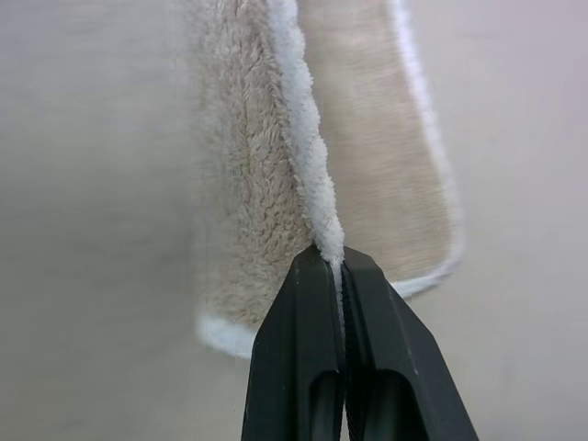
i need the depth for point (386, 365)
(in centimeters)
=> 5.9 centimeters.
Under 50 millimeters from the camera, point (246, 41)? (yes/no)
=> No.
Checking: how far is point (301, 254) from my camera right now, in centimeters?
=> 8.2 centimeters.
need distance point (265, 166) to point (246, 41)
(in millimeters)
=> 36 millimeters.
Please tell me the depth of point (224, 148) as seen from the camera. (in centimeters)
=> 11.6 centimeters.
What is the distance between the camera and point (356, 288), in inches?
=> 2.8 inches.
